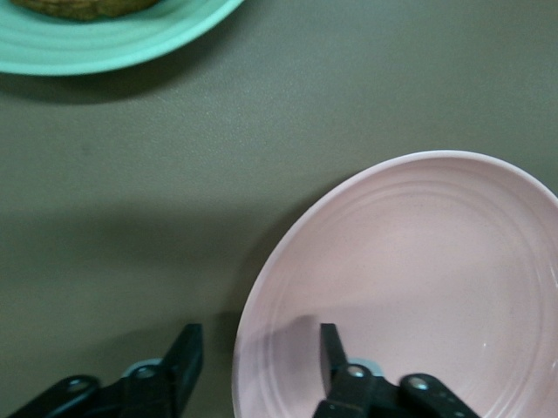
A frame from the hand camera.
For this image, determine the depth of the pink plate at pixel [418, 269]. 7.1 in
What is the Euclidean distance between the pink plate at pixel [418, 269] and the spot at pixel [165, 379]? 5.3 in
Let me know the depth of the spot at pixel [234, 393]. 5.6 in
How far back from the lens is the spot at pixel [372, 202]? 6.5 in
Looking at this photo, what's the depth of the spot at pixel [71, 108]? 5.5 in
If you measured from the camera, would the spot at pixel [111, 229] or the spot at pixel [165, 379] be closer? the spot at pixel [165, 379]
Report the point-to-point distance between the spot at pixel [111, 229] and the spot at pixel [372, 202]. 4.8 in
